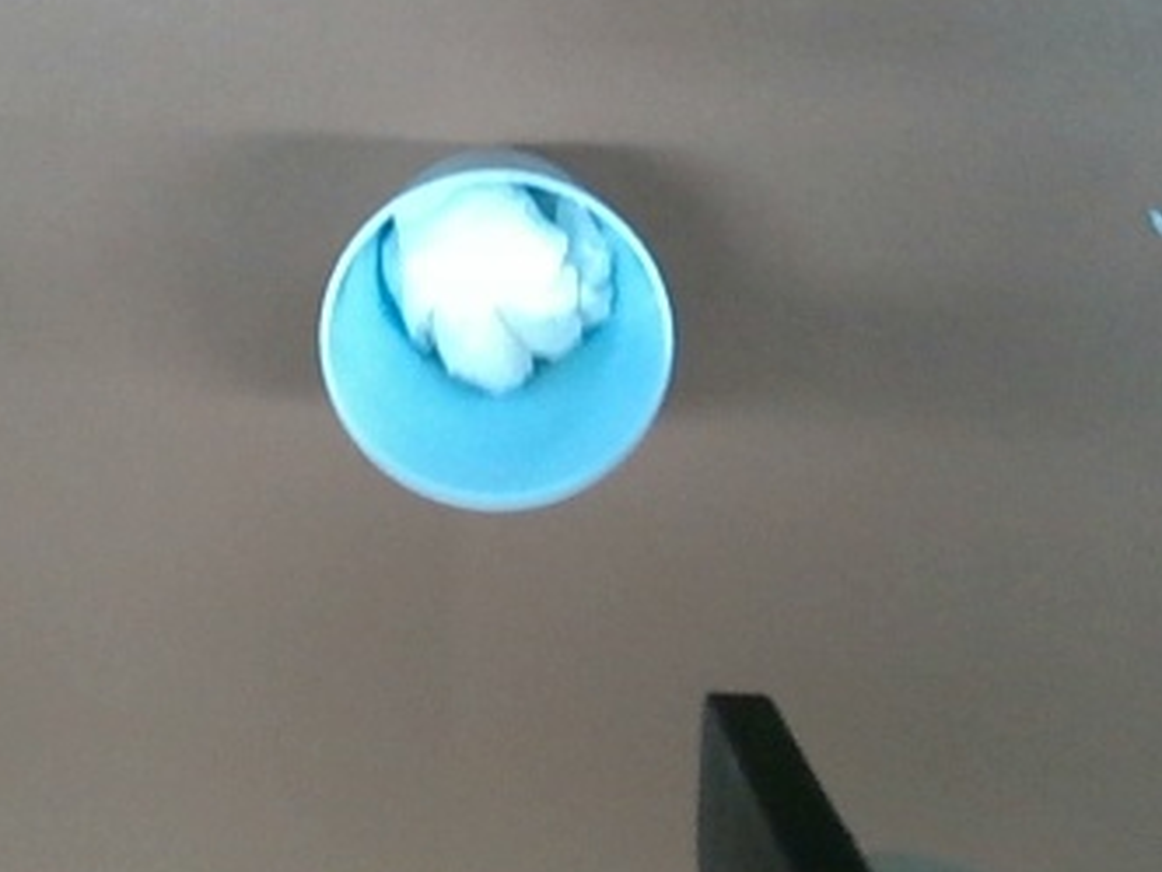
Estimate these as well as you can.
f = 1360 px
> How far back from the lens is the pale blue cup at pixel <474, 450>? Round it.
33 centimetres.
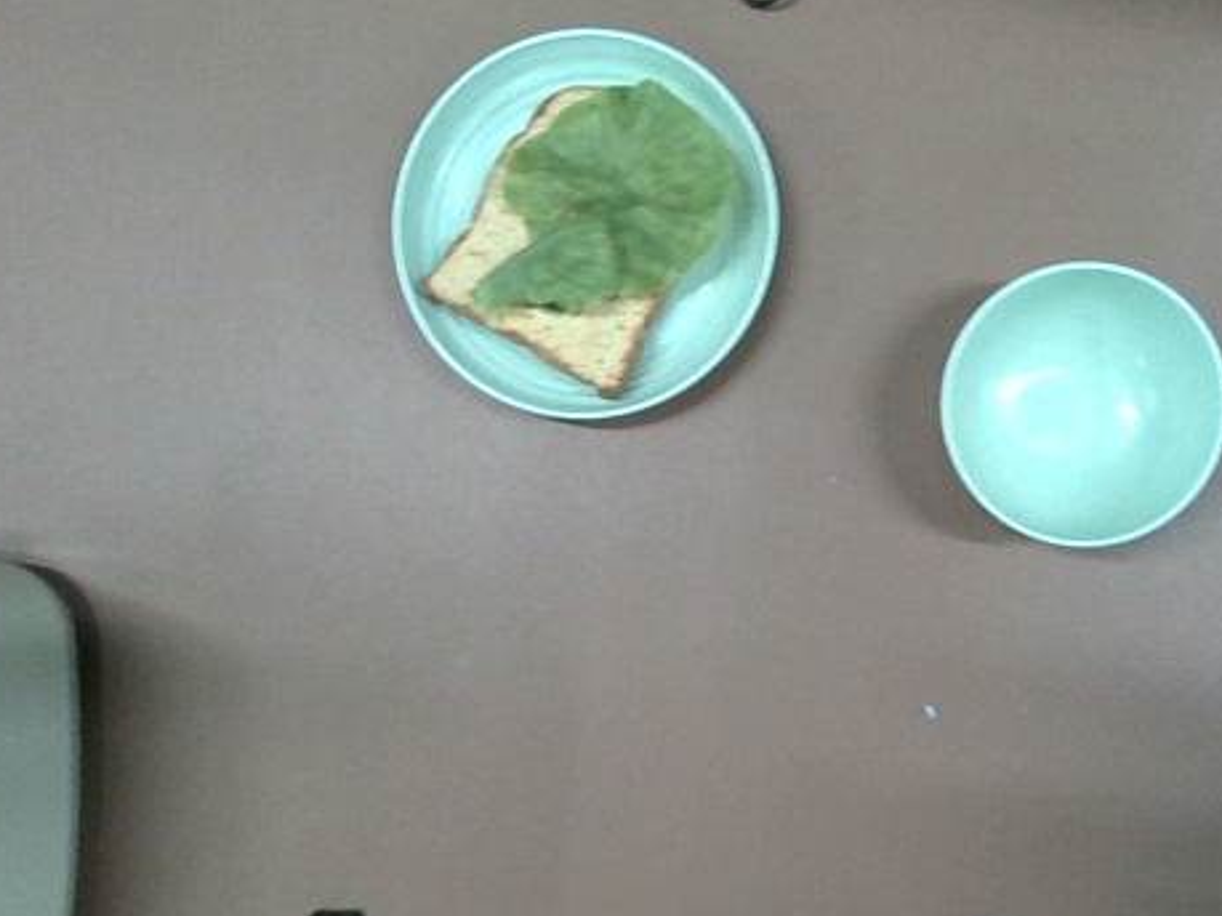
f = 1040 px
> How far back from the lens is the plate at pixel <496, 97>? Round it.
54 centimetres.
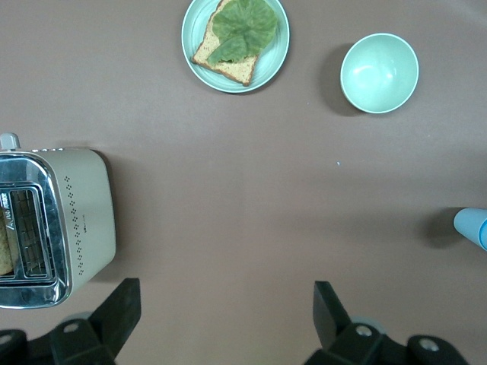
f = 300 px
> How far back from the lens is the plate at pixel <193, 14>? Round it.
54 centimetres.
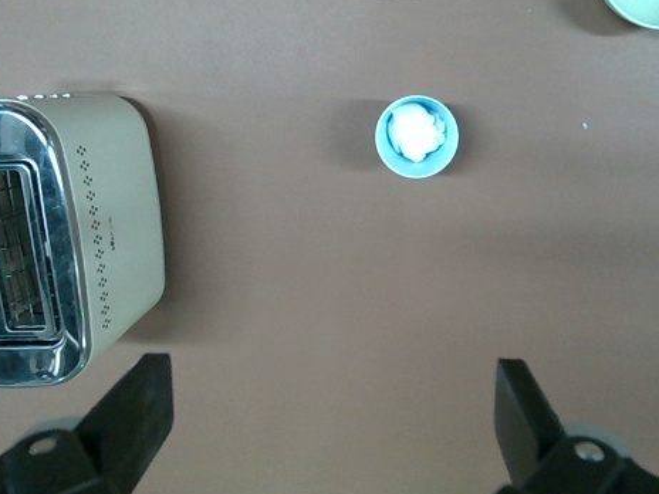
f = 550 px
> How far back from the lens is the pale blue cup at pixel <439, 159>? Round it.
54 centimetres.
